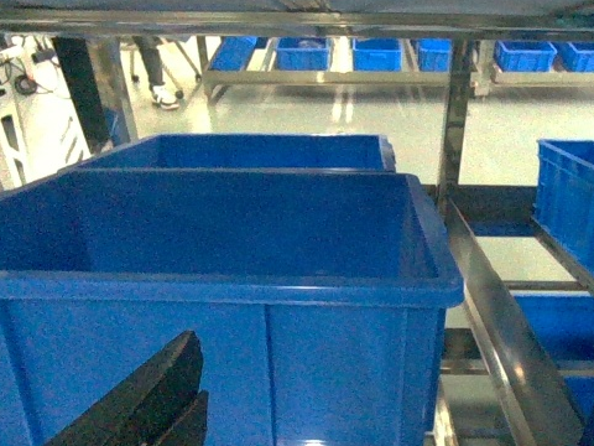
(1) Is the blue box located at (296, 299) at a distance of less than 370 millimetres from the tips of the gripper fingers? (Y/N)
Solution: Y
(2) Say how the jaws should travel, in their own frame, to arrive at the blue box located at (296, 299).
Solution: left 53 millimetres, down 140 millimetres, forward 184 millimetres
